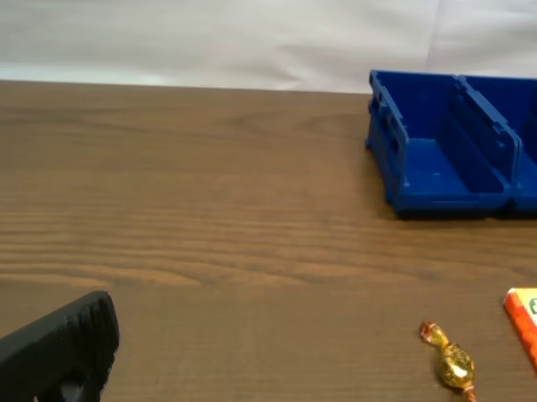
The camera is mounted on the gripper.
Operator: To close the horizontal gap between the gold candy seen at (454, 358) and the gripper by moving only the gripper, should it be shifted left or right?
Robot: right
Operator: In an upside-down mirrored copy of this picture, flipped only top to bottom, which half holds the gold candy seen at (454, 358): right or left?
Robot: right
